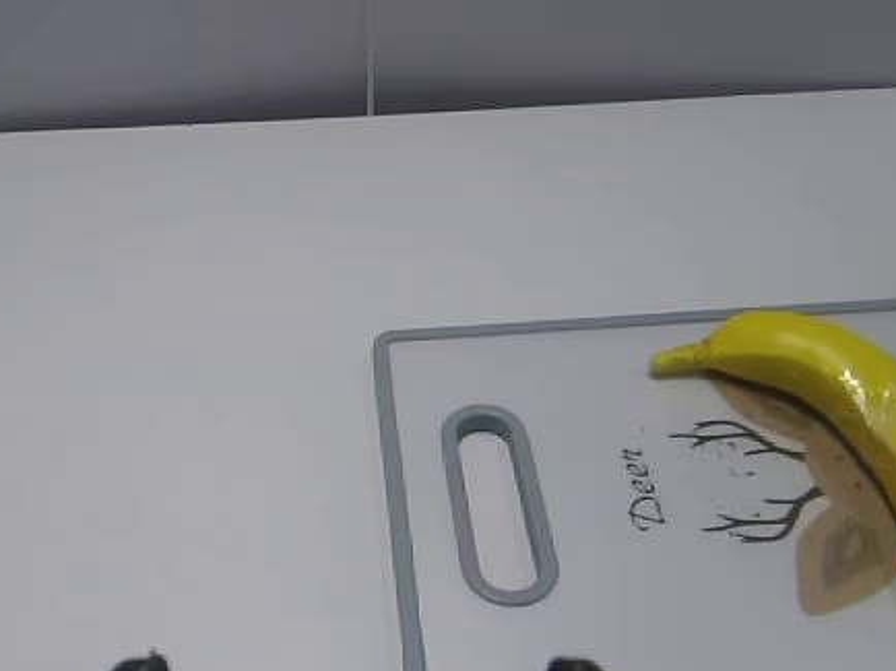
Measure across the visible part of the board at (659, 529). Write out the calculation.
Real size: about 21.0 cm
Edge pixels: (394, 546), (890, 515)
Size in pixels = sqrt((890 - 394)^2 + (546 - 515)^2) = 497 px
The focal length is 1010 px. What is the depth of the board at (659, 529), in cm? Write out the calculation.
Distance from the camera = focal length * real size / size in pixels = 1010 * 21.0 / 497 = 42.7 cm
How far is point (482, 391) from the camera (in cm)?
49.9
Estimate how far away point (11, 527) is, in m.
0.47
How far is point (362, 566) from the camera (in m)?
0.44
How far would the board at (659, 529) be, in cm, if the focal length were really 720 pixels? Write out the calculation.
Distance from the camera = focal length * real size / size in pixels = 720 * 21.0 / 497 = 30.4 cm
